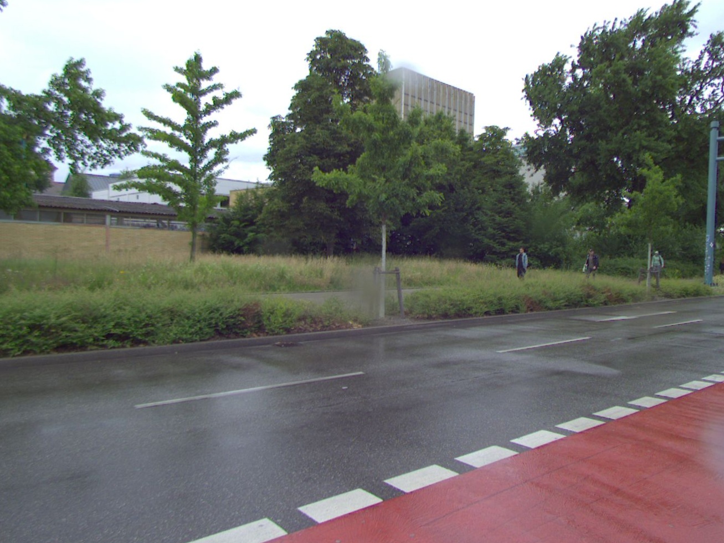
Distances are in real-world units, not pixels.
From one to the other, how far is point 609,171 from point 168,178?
30808 millimetres

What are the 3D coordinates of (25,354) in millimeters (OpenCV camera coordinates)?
(-4801, 1134, 7995)

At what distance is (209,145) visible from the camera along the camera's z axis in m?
20.6

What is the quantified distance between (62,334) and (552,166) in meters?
35.3

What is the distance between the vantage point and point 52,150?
16.8m

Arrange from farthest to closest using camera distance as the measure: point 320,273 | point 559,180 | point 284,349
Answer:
point 559,180 > point 320,273 > point 284,349

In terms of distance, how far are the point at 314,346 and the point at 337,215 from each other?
1451 cm

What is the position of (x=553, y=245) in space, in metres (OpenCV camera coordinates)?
(11.41, -1.53, 32.47)

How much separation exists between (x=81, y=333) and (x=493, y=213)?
2814 centimetres

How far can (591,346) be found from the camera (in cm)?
990

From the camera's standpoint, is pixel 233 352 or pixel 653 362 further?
pixel 233 352

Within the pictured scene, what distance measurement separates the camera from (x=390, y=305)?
13883 mm

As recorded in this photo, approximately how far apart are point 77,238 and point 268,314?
2093cm

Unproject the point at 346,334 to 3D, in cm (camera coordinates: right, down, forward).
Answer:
(-31, 123, 1113)

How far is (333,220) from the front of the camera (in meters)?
25.2

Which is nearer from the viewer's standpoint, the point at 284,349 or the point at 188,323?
the point at 188,323

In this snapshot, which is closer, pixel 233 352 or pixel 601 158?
pixel 233 352

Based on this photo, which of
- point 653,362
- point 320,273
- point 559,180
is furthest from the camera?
point 559,180

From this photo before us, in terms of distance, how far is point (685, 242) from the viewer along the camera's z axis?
38828 millimetres

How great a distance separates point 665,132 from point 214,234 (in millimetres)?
28444

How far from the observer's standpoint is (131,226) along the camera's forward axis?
2916 cm

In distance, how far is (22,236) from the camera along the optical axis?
2579 cm

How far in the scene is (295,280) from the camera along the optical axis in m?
19.0
